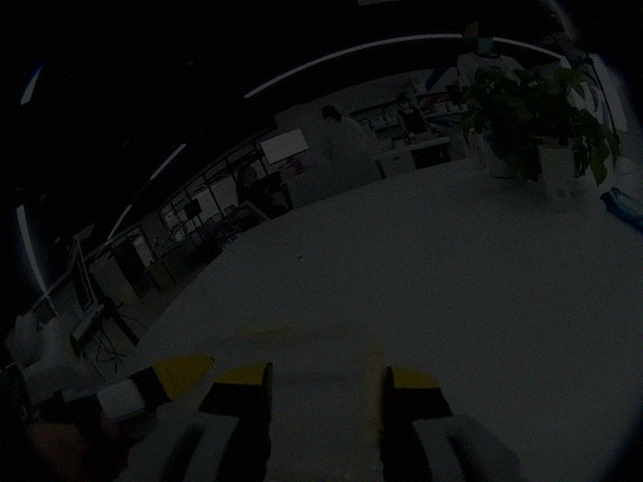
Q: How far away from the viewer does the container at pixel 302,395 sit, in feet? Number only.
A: 0.5
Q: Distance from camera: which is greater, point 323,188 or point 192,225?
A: point 192,225
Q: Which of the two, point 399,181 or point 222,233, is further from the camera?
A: point 222,233
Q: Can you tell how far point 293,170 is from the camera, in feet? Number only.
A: 9.8
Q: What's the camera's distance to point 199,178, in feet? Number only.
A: 17.4
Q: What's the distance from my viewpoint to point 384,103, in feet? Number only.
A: 12.8
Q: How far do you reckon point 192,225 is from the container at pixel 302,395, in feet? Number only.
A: 19.6
